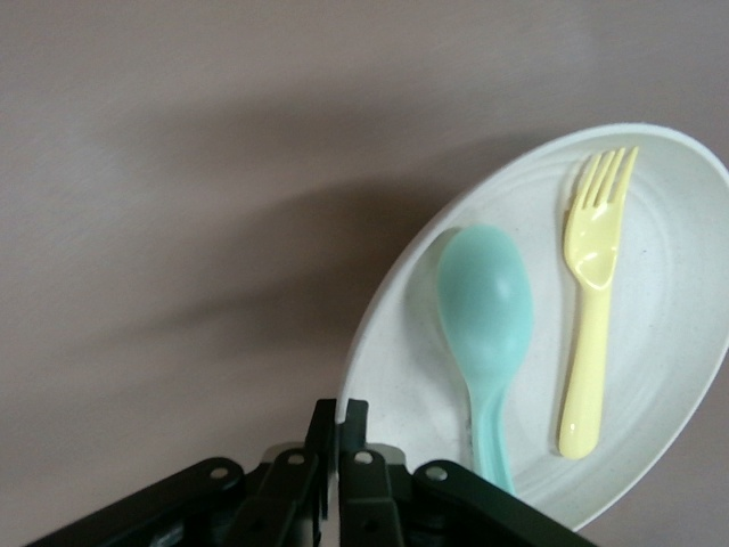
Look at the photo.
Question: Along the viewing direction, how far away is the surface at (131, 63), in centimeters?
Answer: About 17.7 centimeters.

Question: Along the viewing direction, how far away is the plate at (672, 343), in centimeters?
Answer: About 22.4 centimeters.

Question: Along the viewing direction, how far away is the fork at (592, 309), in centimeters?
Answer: About 20.1 centimeters.

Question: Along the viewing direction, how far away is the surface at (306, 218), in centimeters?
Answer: About 21.3 centimeters.

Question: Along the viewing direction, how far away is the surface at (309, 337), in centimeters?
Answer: About 22.8 centimeters.

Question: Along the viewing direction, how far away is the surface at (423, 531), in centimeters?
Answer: About 10.9 centimeters.

